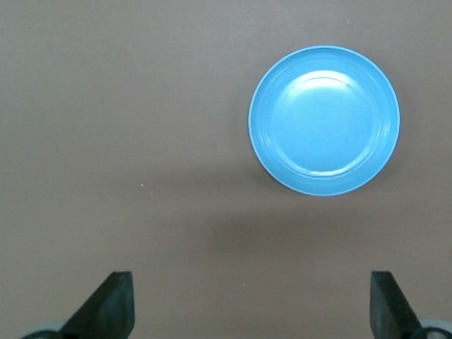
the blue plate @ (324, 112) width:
198mm.
